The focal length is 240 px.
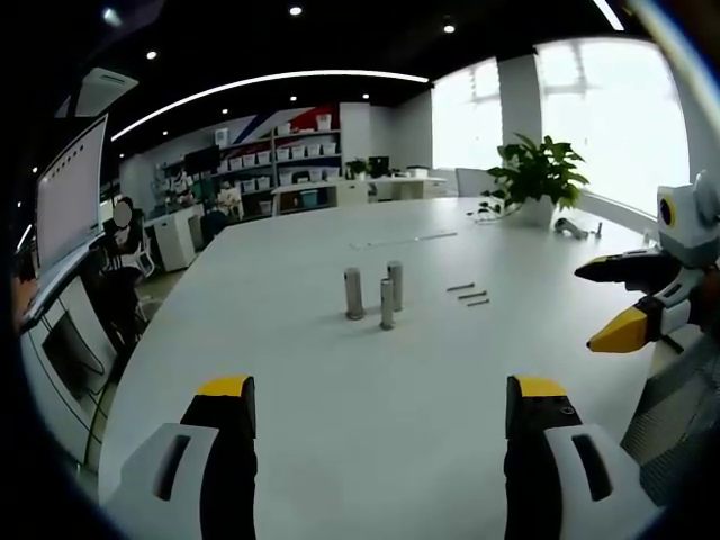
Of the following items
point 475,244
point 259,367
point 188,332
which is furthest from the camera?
point 475,244

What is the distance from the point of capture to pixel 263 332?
0.922ft

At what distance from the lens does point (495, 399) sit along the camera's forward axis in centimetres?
17.8

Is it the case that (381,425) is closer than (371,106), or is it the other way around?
(381,425)

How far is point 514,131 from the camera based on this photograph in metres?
2.146

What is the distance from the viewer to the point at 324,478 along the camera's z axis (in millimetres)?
123

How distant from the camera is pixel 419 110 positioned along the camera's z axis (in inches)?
168.65

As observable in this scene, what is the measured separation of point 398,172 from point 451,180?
3.098 ft

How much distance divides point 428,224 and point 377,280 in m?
0.415

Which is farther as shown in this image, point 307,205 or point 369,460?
point 307,205

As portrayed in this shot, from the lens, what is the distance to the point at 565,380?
6.89 inches

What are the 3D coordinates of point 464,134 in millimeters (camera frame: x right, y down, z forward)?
(1498, -2378, 3296)

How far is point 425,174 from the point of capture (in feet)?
12.502

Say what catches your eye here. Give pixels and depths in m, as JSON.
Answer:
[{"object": "metal pins", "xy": [386, 295], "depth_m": 0.270}]

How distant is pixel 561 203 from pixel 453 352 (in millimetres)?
827

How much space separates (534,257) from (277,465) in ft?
1.997

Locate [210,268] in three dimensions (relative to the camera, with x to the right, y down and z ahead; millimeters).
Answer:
(-408, -19, 494)

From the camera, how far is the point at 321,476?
0.125 m
